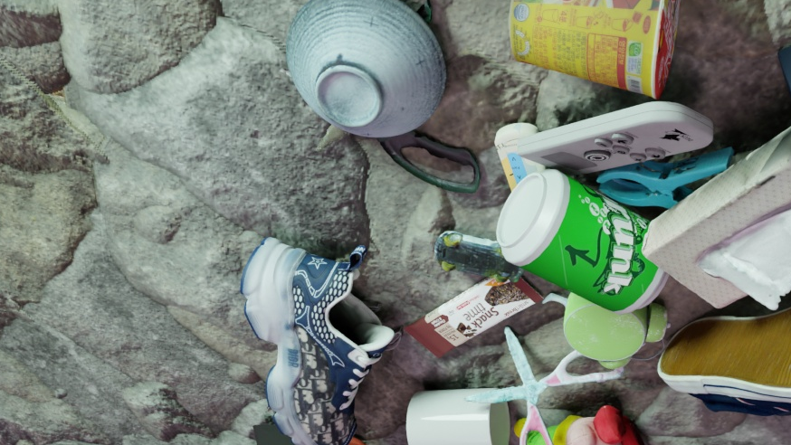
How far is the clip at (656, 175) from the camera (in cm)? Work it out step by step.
Edges: (596, 179), (732, 156)
Actual span across the view ≈ 11.6 cm
Span in pixels = √((732 - 596)² + (179 - 156)²) = 138 px
Focal length ≈ 830 px
Distance from the camera = focal length · actual span / span in pixels = 830 · 11.6 / 138 = 69.8 cm
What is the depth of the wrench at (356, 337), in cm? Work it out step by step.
Edges: (268, 402), (394, 331)
Actual span across the view ≈ 17.0 cm
Span in pixels = √((394 - 268)² + (402 - 331)²) = 145 px
Distance from the camera = focal length · actual span / span in pixels = 830 · 17.0 / 145 = 97.3 cm
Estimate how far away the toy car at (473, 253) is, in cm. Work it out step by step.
Edges: (434, 252), (522, 271)
Actual span across the view ≈ 8.7 cm
Span in pixels = √((522 - 434)² + (271 - 252)²) = 90 px
Distance from the camera = focal length · actual span / span in pixels = 830 · 8.7 / 90 = 80.2 cm
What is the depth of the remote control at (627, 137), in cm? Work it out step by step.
Edges: (534, 161), (706, 117)
Actual span across the view ≈ 14.0 cm
Span in pixels = √((706 - 534)² + (161 - 117)²) = 178 px
Distance from the camera = focal length · actual span / span in pixels = 830 · 14.0 / 178 = 65.3 cm
